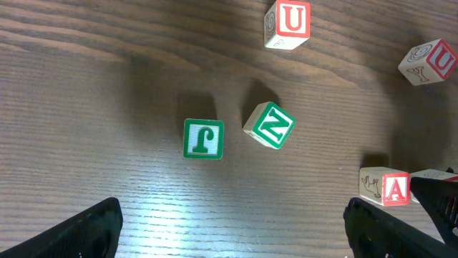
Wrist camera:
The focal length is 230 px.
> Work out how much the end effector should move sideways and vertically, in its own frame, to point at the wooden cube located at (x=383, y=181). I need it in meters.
Right 0.140 m; down 0.063 m.
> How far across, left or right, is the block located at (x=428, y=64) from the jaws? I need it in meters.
Right 0.187 m.
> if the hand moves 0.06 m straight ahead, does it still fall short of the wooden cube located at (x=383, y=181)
Yes.
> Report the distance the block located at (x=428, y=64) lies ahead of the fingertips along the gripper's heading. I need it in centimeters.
Around 15.3 cm.
